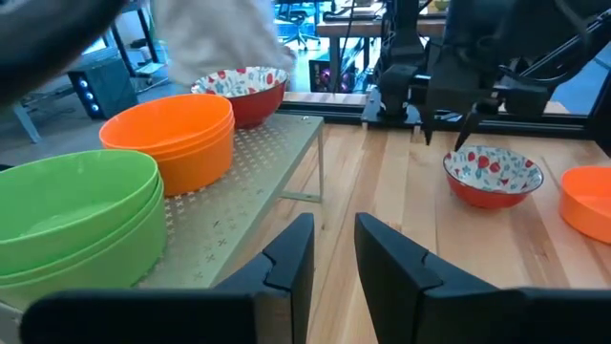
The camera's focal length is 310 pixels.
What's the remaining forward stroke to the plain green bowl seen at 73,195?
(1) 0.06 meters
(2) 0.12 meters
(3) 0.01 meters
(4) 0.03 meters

2

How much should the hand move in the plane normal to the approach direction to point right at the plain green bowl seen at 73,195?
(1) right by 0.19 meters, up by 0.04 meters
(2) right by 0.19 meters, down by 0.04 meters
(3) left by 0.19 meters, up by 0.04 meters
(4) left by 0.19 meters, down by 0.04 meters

4

